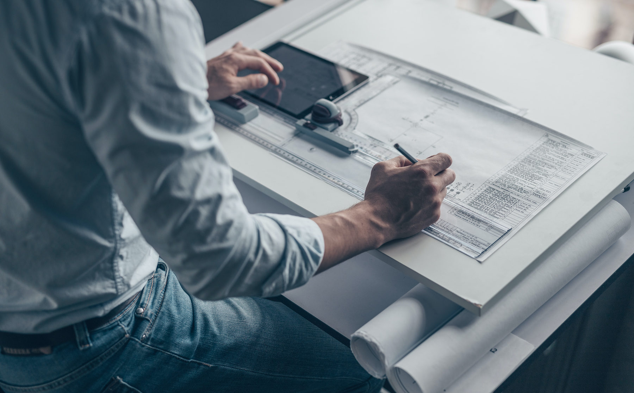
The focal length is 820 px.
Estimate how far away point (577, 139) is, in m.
1.04
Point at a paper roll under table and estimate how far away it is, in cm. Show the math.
Pixel: (401, 328)
Opposite edges: (358, 360), (445, 298)
Size in the image = √((445 - 358)² + (360 - 298)²) = 107 px
True size ≈ 11.9 cm
Depth = focal length · true size / size in the image = 820 · 11.9 / 107 = 91.2 cm
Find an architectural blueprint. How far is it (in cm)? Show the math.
Pixel: (428, 128)
Opposite edges: (222, 122), (567, 185)
Size in the image = √((567 - 222)² + (185 - 122)²) = 351 px
True size ≈ 45.5 cm
Depth = focal length · true size / size in the image = 820 · 45.5 / 351 = 106.3 cm
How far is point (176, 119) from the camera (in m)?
0.73
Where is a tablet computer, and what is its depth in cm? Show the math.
Pixel: (304, 81)
Opposite edges: (239, 75), (367, 77)
Size in the image = √((367 - 239)² + (77 - 75)²) = 128 px
True size ≈ 18.8 cm
Depth = focal length · true size / size in the image = 820 · 18.8 / 128 = 120.4 cm
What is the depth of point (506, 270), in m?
0.89
